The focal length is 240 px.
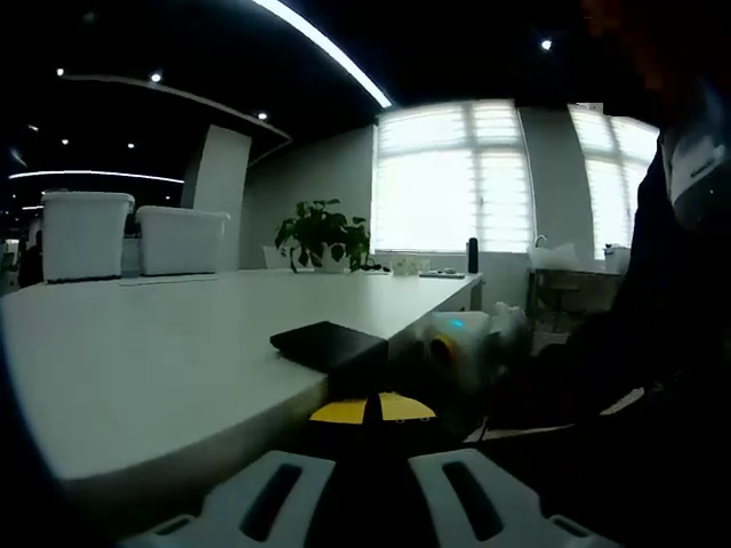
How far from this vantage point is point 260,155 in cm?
350.7

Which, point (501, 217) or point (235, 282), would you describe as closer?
point (235, 282)

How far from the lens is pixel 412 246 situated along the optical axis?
248.3cm

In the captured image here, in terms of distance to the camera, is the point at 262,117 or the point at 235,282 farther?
the point at 262,117

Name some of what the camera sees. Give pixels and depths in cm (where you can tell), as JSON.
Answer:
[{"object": "white tabletop", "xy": [160, 343]}, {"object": "potted plant", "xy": [323, 238], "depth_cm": 97.1}]

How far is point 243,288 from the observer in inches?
16.69

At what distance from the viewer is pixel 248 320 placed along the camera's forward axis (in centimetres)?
19.4

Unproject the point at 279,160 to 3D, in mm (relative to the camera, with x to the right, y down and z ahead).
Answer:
(-1549, -1950, 3422)

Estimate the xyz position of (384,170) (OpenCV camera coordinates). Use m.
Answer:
(0.133, -1.257, 2.613)

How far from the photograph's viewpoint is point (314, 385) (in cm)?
9.2

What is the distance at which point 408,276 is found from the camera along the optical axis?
0.853 m

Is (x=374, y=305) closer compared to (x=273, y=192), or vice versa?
(x=374, y=305)

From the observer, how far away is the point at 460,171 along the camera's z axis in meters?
2.192

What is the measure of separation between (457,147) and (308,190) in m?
2.019

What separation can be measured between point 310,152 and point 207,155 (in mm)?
1501

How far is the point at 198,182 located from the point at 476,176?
318.9 cm

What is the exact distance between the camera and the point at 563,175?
5.374 ft

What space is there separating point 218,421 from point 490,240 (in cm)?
239.1
